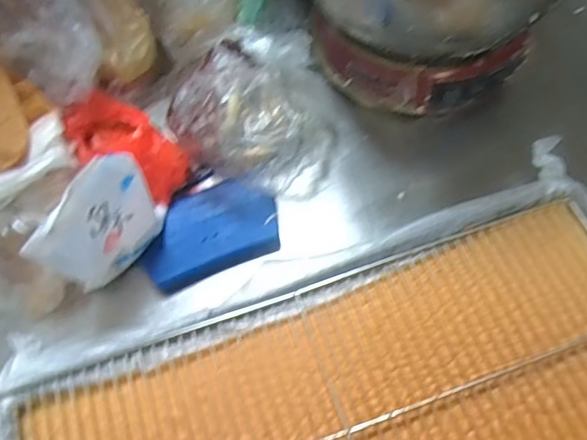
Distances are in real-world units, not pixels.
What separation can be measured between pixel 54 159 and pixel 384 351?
349mm

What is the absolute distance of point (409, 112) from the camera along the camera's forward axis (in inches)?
24.76

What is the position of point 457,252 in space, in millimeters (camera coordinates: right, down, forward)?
(158, 31, 531)

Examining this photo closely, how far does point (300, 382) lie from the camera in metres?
0.492

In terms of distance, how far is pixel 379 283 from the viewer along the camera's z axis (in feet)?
1.714

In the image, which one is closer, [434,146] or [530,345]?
[530,345]

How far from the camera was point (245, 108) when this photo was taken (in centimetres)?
57.3

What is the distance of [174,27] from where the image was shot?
0.633 m

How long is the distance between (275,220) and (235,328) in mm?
131

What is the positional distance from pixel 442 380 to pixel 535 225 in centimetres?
18.4

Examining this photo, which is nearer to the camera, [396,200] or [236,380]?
[236,380]

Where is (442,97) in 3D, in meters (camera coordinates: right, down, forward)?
(0.161, -0.132, 0.595)

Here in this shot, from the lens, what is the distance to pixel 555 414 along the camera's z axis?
46.7 cm

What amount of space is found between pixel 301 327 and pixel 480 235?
0.645ft

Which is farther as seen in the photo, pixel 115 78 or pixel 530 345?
pixel 115 78

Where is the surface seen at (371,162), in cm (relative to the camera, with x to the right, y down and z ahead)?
(8.7, -6.5, 61.4)

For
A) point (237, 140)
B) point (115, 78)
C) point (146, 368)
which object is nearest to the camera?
point (146, 368)

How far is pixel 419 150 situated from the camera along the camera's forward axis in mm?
643

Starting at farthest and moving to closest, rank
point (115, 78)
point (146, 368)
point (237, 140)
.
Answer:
point (115, 78)
point (237, 140)
point (146, 368)

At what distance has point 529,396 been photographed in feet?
1.559

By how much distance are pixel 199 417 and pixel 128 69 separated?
0.382 meters

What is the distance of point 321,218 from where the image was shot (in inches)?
23.69

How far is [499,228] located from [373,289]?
0.459 ft
